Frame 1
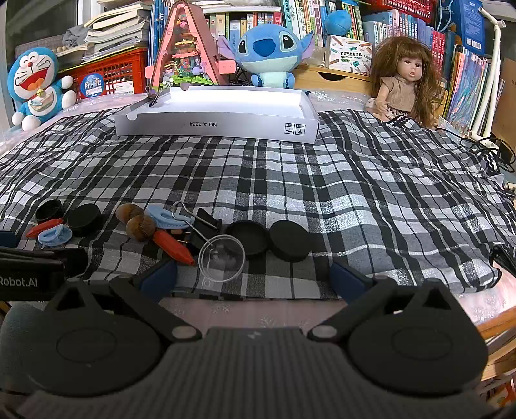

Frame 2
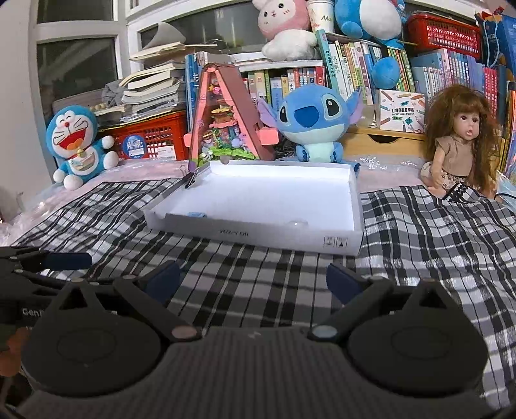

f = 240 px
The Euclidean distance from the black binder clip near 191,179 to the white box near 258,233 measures 22.1 cm.
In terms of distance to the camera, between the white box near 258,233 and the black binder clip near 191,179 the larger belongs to the black binder clip.
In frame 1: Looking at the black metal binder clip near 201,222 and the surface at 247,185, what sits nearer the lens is the black metal binder clip near 201,222.
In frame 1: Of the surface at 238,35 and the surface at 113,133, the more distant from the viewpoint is the surface at 238,35.
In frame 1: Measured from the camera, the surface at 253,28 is 42.5 cm away.
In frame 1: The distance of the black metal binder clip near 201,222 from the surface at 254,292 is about 6.3 cm.
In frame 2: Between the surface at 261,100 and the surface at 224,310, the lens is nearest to the surface at 224,310.
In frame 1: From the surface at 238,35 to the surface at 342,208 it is 59.2 cm.
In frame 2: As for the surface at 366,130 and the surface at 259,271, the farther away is the surface at 366,130.
